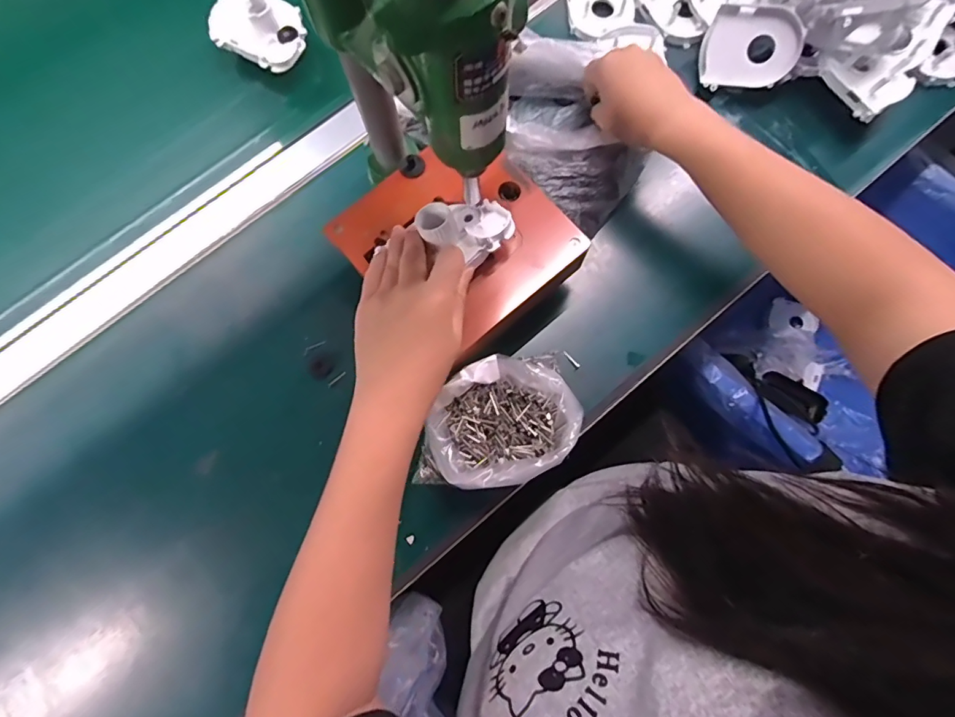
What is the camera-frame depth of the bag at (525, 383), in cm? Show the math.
Opposite edges: (426, 421), (582, 421)
True span parallel to the image plane ≈ 12.7 cm
Apparent span = 582 − 426 = 156 px
Focal length ≈ 480 px
Depth = focal length × true span / apparent span = 480 × 12.7 / 156 = 39.1 cm
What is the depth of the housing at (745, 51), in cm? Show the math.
Opposite edges: (701, 44), (804, 43)
True span parallel to the image plane ≈ 9.8 cm
Apparent span = √((804 − 701)² + (44 − 43)²) = 103 px
Depth = focal length × true span / apparent span = 480 × 9.8 / 103 = 45.7 cm
